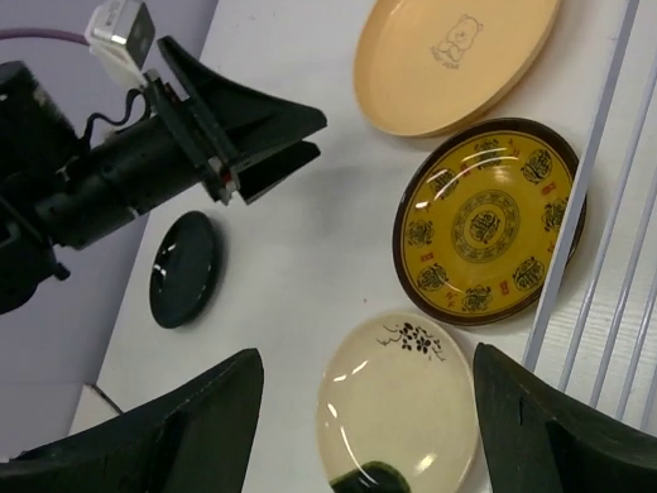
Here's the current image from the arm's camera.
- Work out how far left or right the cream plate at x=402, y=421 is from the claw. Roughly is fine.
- 2 centimeters to the right
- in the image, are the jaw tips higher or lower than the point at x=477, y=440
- higher
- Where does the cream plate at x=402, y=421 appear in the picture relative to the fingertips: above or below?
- below
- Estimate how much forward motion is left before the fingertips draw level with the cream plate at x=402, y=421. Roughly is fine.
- 8 centimeters
